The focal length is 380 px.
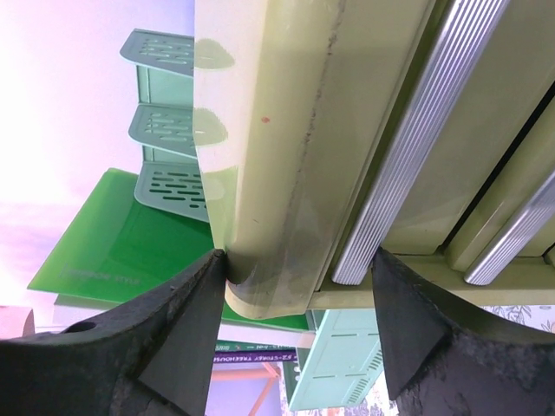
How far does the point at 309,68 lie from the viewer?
8.4cm

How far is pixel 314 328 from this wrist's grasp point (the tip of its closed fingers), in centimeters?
21.9

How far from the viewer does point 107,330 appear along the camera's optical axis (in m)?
0.072

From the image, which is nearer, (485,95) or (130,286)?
(485,95)

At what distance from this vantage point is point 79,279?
368 millimetres

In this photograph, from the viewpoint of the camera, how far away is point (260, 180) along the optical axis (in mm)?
107

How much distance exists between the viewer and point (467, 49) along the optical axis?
0.279 feet

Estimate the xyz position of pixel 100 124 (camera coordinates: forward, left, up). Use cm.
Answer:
(55.8, 25.6, 12.1)

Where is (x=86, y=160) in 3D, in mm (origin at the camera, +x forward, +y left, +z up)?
(604, 299, 74)

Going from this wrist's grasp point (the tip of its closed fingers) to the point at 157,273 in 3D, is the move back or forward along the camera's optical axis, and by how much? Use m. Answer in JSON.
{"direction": "forward", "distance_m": 0.251}

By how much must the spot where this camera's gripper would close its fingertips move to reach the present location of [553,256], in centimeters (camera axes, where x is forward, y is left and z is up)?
(1.8, -12.1, -0.3)

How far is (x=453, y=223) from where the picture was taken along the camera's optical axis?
14.5 centimetres

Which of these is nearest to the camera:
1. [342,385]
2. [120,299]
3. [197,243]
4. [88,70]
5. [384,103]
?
[384,103]

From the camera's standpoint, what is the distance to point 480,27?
8.1 cm

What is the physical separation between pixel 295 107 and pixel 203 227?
0.384m

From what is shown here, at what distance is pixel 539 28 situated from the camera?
9.3 cm

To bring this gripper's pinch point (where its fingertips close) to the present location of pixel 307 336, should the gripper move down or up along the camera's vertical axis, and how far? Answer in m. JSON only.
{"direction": "down", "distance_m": 0.105}

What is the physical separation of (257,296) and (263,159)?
2.43 inches

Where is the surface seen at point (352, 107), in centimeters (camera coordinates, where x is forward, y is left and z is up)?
(9.2, -1.9, 2.5)

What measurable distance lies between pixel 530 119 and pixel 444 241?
0.195ft

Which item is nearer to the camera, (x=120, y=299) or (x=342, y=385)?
(x=120, y=299)

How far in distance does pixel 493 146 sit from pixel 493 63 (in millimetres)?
31

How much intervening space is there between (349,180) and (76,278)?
1.131 feet

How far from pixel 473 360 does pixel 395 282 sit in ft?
0.157

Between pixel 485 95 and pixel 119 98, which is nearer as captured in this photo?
pixel 485 95

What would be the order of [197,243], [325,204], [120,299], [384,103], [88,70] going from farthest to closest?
[88,70], [197,243], [120,299], [325,204], [384,103]

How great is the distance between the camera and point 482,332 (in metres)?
0.065
